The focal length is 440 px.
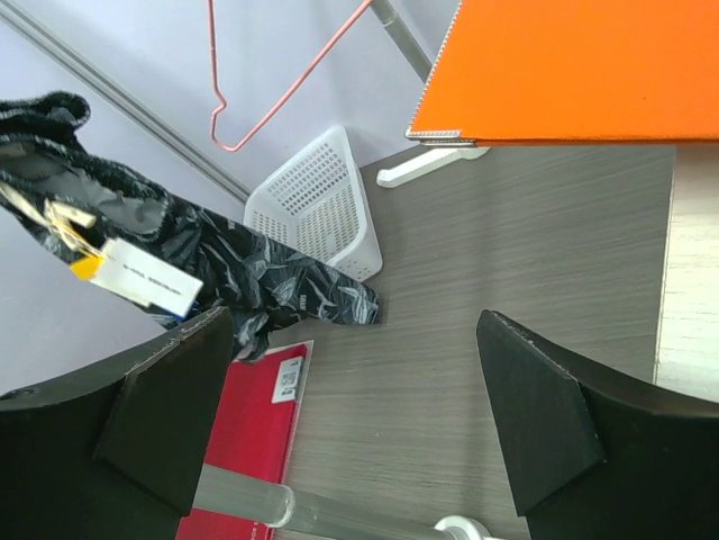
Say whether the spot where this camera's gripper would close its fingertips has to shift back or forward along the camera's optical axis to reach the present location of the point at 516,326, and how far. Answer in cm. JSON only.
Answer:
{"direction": "back", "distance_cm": 2.7}

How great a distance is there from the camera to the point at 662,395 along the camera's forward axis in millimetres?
77

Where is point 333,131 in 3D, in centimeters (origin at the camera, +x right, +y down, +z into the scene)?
(-5.4, -26.4, 84.0)

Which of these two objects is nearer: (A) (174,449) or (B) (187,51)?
(A) (174,449)

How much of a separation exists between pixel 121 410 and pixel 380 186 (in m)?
0.777

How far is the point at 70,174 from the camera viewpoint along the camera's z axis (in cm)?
44.6

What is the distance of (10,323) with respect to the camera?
692 mm

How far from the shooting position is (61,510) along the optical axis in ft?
0.228

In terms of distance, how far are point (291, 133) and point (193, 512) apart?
695mm

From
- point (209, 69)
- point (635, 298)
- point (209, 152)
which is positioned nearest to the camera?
point (635, 298)

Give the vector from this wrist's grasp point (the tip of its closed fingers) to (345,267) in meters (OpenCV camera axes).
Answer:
(-0.020, -0.021, 0.504)

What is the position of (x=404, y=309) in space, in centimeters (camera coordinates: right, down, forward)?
(6.3, 5.8, 63.8)

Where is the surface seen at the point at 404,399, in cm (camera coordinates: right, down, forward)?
(5.6, 16.6, 56.0)

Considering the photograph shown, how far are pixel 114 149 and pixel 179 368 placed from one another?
917 mm

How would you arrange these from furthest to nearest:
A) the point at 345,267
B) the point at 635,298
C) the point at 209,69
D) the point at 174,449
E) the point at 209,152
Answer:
the point at 209,152, the point at 209,69, the point at 345,267, the point at 635,298, the point at 174,449

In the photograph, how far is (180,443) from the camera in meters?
0.108

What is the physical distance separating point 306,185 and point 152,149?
339mm

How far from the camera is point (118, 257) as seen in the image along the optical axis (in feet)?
1.524

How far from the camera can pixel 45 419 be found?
0.062m

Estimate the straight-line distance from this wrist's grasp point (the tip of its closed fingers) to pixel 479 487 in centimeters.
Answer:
38.7

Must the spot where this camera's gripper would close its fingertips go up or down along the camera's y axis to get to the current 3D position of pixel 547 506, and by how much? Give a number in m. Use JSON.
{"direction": "down", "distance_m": 0.034}

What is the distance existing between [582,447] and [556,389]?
0.042 feet

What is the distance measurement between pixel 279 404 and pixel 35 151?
1.511 ft

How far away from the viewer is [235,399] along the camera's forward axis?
30.07 inches

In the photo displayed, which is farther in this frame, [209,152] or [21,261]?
[209,152]

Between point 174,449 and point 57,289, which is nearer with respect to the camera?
point 174,449

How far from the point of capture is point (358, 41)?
0.681 meters
